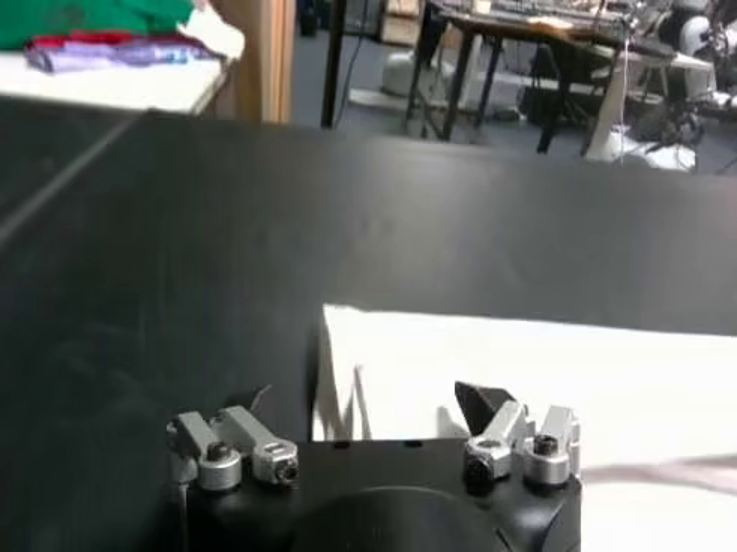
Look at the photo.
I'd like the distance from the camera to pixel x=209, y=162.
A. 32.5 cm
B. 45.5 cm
B.
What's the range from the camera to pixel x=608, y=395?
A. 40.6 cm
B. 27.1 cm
B.
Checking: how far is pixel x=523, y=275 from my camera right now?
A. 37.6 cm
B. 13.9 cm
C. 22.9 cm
A.
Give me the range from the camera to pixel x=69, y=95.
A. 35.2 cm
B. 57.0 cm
B.
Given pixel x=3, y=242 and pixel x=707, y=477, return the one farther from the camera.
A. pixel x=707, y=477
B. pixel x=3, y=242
B.
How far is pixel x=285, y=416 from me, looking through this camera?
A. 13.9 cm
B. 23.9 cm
B.
